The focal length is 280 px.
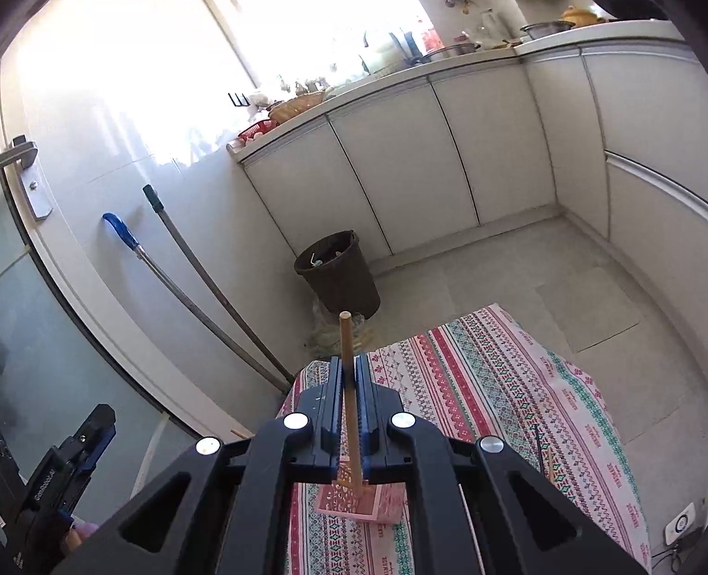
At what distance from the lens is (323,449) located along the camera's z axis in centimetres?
6.8

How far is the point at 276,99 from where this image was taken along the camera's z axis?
1.314 metres

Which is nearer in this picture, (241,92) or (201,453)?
(201,453)

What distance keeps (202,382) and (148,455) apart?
284 millimetres

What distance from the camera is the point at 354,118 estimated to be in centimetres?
90.2

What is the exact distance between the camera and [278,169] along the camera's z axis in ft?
3.392

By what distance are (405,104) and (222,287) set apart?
2.871 feet

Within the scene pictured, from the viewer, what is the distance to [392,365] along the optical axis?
504 mm

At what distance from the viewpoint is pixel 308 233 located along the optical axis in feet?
3.906

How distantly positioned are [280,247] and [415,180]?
61.4 centimetres

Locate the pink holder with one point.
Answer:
[355, 501]

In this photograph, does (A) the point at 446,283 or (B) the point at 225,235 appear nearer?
(B) the point at 225,235

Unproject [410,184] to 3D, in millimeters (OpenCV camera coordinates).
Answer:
(220, -401, 1031)

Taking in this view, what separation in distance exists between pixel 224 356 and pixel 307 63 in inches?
61.76

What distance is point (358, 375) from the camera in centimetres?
10.4

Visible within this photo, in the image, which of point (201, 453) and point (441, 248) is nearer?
point (201, 453)

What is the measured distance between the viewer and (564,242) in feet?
2.948

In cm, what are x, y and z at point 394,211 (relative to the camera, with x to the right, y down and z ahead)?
(16.3, -30.5, 110.5)
